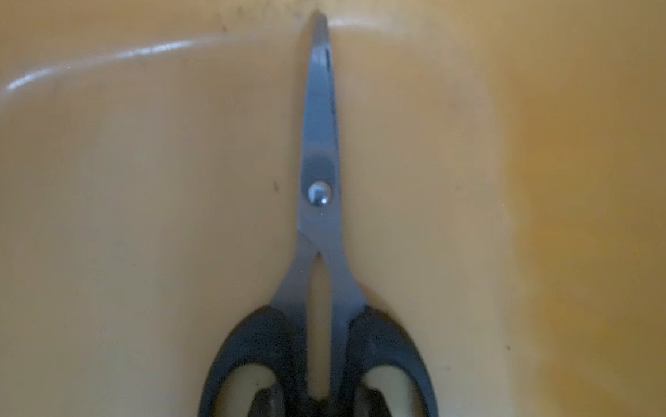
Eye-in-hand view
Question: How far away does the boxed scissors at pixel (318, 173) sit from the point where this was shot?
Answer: 9.1 centimeters.

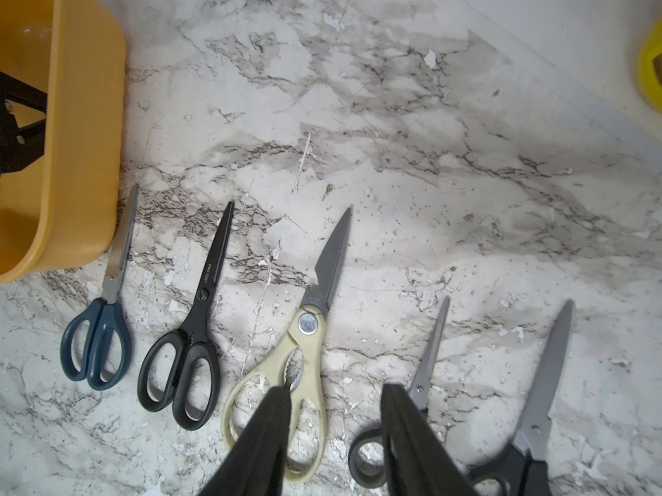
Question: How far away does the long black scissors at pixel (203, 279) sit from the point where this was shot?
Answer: 22.9 centimeters.

